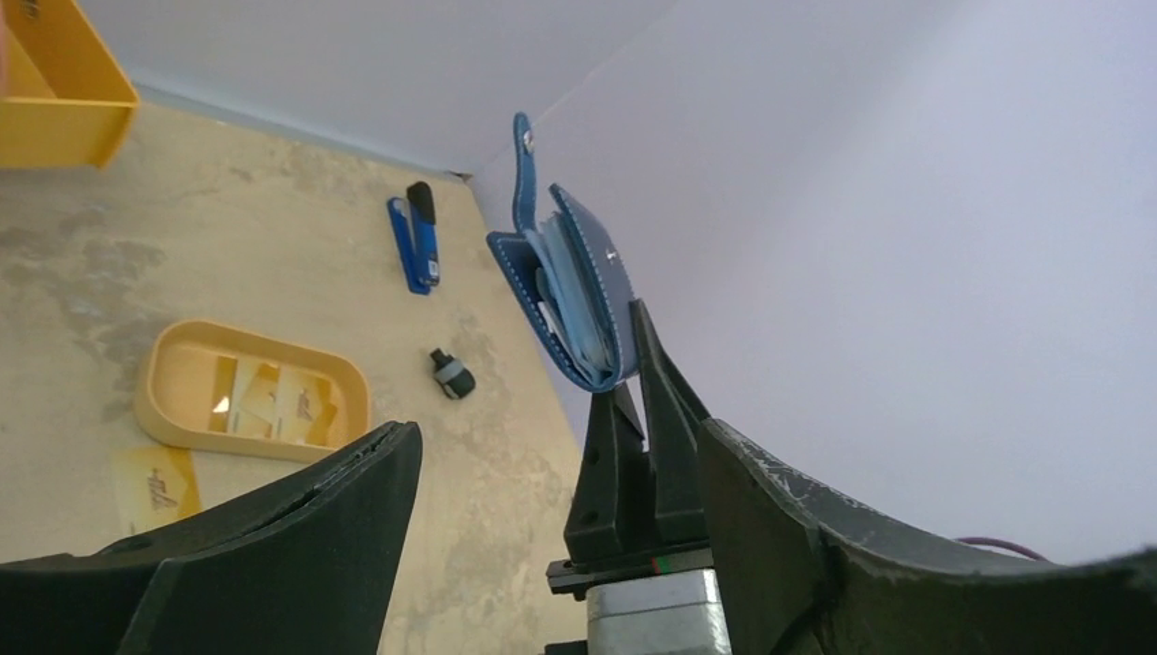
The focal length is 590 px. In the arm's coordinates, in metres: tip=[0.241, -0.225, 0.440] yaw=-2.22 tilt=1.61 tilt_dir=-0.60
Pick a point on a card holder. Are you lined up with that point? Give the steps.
Card holder: pixel (573, 292)
Spot straight below the gripper: below the image
Error right in the image ≈ 0.014 m
Error up in the image ≈ 0.074 m
Image right, in the arm's axes = (cos(yaw), sin(yaw)) = (cos(-2.22), sin(-2.22)) = (-0.605, -0.797)
Image up, in the arm's axes = (-sin(yaw), cos(yaw)) = (0.797, -0.605)
Move = error right * image right + error up * image up = 0.014 * (-0.605, -0.797) + 0.074 * (0.797, -0.605) = (0.051, -0.056) m
Goal = tip + move = (0.241, -0.225) + (0.051, -0.056) = (0.292, -0.281) m
Length of the move = sqrt(0.051^2 + (-0.056)^2) = 0.076 m
Lined up (within 0.02 m)? 0.076 >= 0.02, so no
